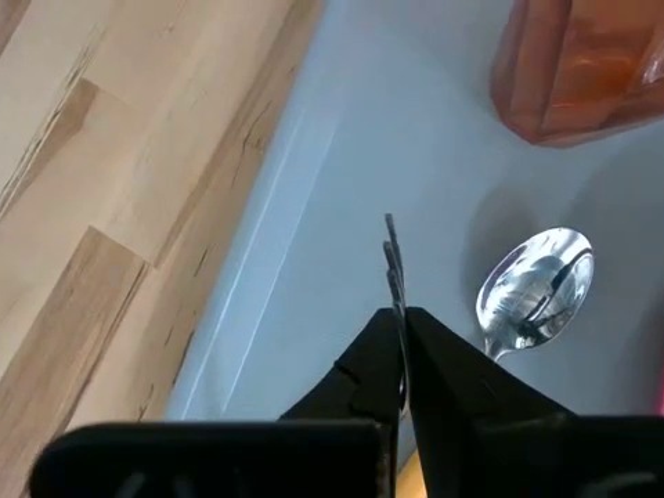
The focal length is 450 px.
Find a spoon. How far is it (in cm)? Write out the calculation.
Pixel: (533, 292)
Endpoints: (501, 261), (565, 325)
Size in the image = sqrt((565 - 501)^2 + (325 - 261)^2) = 91 px
Actual size ≈ 4.2 cm
Distance from the camera = focal length * actual size / size in the image = 450 * 4.2 / 91 = 20.8 cm
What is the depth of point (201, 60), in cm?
22.2
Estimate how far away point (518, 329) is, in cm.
21.1
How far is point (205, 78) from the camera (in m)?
0.222
